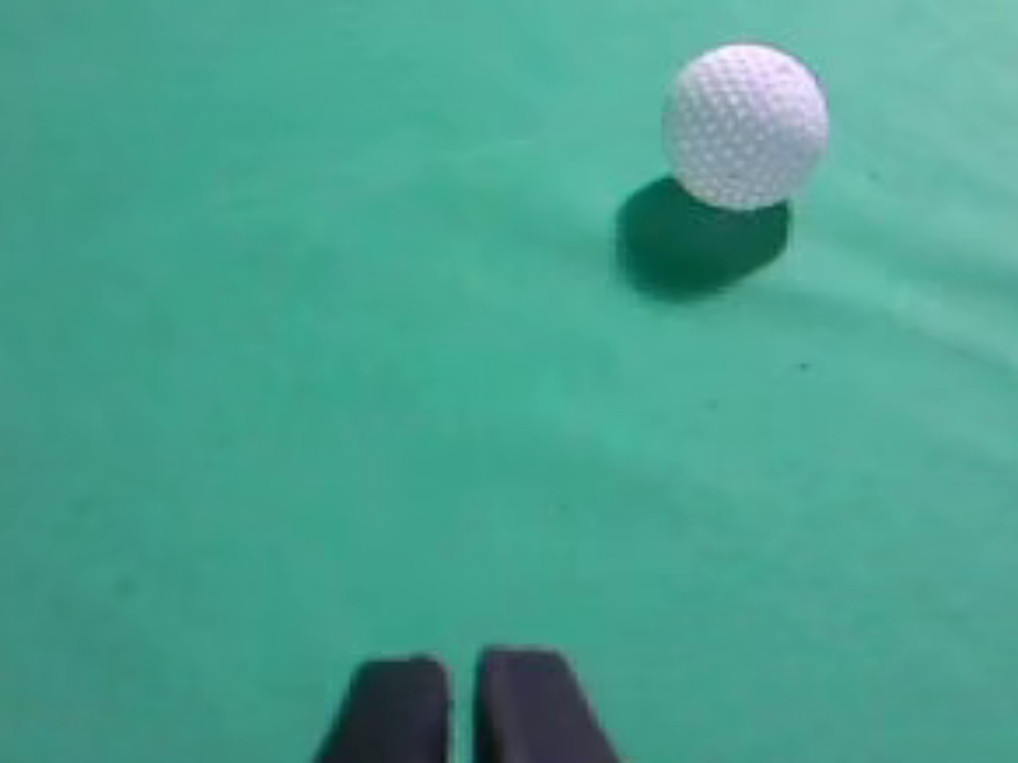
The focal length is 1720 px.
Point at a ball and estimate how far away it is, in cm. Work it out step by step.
Position in the image: (743, 120)
Edges: (746, 43), (746, 208)
Apparent size = 208 − 43 = 165 px
Physical size ≈ 3.9 cm
Depth = focal length × physical size / apparent size = 1720 × 3.9 / 165 = 40.7 cm
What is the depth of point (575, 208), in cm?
42.9
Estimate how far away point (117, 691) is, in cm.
32.6
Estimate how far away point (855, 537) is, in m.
0.352
